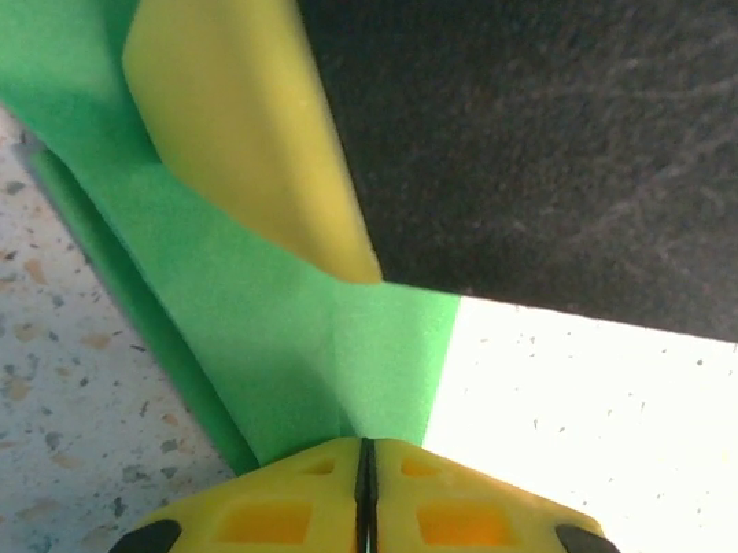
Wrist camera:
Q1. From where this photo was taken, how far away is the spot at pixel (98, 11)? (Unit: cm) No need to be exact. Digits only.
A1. 7

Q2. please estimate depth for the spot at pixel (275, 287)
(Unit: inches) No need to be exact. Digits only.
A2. 3

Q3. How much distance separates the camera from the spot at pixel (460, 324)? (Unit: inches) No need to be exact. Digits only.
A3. 4

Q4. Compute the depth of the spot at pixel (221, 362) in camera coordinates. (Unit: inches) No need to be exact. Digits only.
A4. 3

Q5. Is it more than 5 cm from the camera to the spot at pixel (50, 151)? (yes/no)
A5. yes

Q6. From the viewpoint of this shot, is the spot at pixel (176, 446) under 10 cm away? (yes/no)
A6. yes

